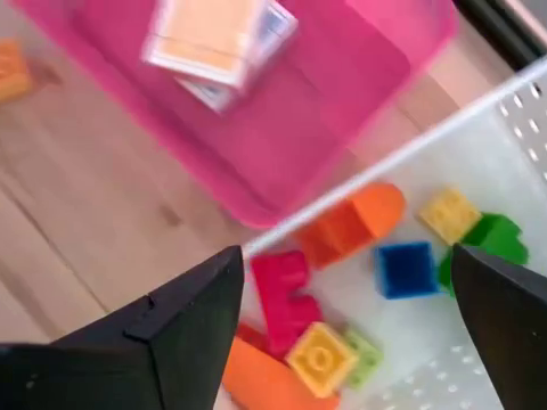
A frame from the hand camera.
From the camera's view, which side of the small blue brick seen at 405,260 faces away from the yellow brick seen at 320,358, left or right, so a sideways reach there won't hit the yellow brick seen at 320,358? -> right
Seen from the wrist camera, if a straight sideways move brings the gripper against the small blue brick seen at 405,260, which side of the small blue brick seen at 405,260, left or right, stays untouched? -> right
